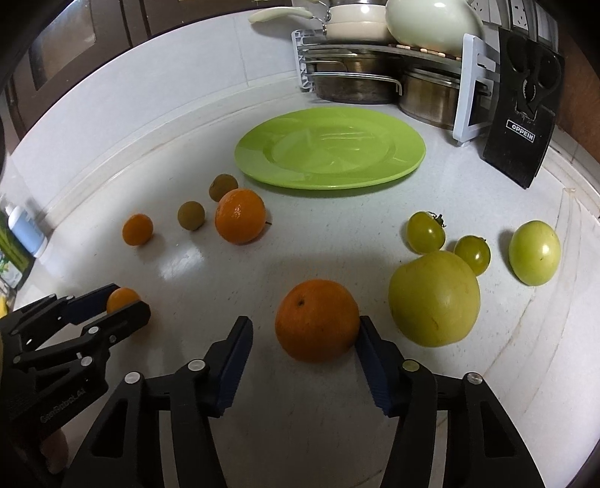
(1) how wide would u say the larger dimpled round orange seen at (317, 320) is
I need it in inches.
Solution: approximately 1.6 in
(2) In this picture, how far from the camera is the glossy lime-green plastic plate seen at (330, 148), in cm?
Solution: approximately 24.5 cm
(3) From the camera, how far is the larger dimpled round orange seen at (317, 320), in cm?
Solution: approximately 9.7 cm
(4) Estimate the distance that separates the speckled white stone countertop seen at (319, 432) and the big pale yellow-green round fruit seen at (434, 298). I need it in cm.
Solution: approximately 8.7 cm
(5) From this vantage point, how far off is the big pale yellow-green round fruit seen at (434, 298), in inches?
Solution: approximately 3.5 in
